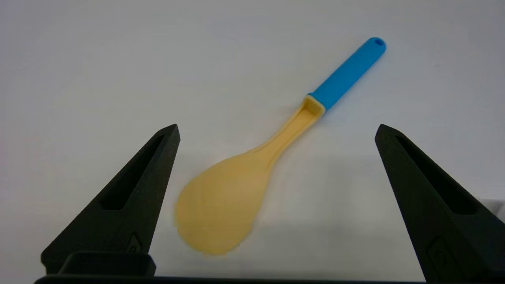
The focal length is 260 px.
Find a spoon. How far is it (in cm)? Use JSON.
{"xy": [252, 173], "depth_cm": 18.2}
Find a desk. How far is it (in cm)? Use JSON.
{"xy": [78, 59], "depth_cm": 22.6}
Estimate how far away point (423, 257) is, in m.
0.086
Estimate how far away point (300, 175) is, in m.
0.185
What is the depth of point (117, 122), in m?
0.203
